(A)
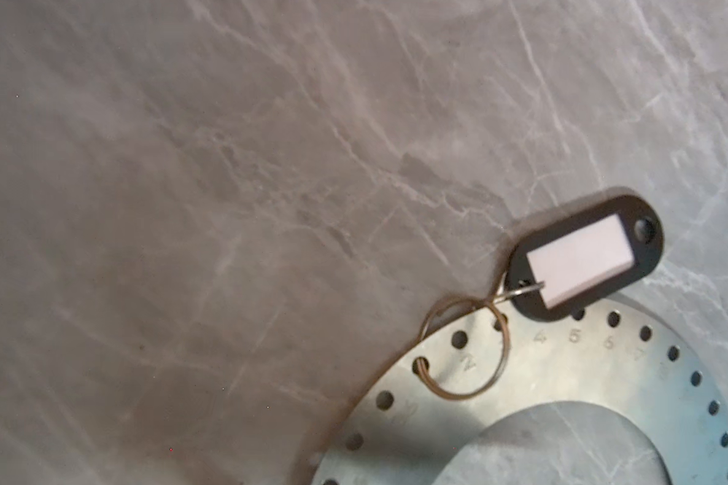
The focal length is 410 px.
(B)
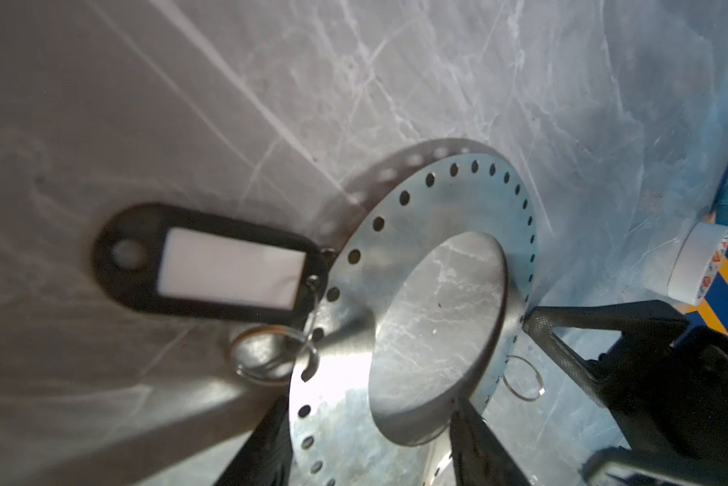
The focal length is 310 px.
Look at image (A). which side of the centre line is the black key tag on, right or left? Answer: right
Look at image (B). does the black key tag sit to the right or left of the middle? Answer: left
